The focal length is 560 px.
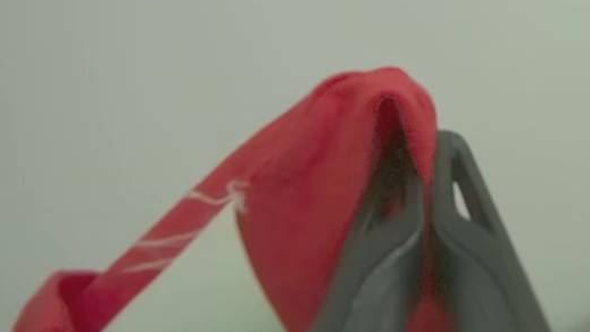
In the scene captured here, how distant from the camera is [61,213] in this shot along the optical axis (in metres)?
0.485

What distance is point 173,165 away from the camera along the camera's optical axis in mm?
514

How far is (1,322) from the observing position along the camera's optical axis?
0.481m

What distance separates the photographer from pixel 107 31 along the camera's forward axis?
1.545ft

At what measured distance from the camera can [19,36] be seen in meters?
0.448

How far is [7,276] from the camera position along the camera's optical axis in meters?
0.479

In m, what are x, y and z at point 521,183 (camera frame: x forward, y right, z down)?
(0.704, 0.293, 0.029)

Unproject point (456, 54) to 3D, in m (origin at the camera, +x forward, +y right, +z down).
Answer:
(0.623, 0.185, -0.127)

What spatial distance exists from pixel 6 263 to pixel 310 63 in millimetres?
283

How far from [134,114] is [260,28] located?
0.418 feet

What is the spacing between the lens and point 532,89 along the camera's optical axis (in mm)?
684

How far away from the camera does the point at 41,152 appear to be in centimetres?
47.1

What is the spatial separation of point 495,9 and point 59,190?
1.589 feet

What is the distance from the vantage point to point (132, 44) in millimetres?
480

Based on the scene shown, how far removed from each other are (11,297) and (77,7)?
0.717 ft

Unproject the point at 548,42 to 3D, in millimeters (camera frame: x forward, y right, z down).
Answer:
(683, 333, -159)
